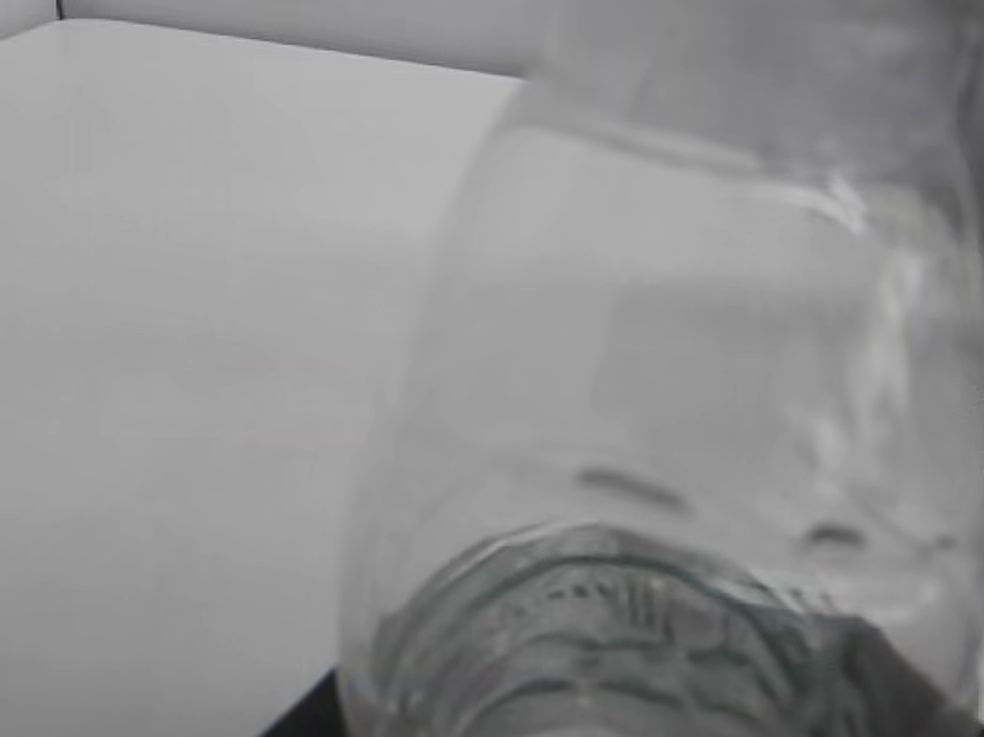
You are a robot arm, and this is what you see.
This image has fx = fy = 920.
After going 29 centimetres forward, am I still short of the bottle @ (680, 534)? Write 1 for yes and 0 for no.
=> 0
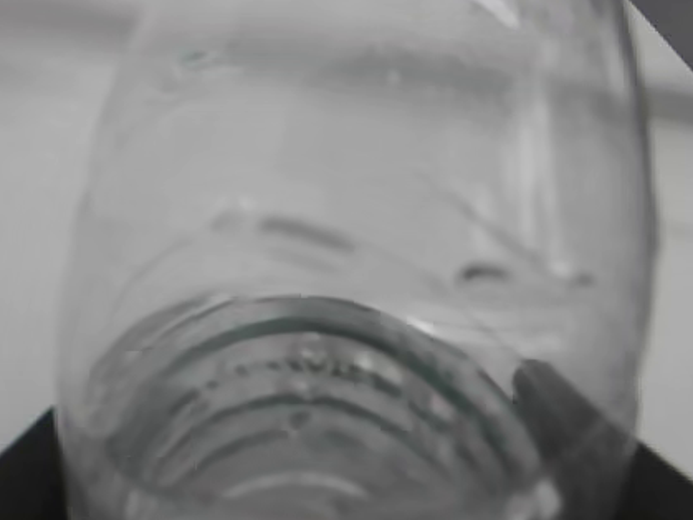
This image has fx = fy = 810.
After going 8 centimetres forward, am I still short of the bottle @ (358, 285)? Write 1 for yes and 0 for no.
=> 1
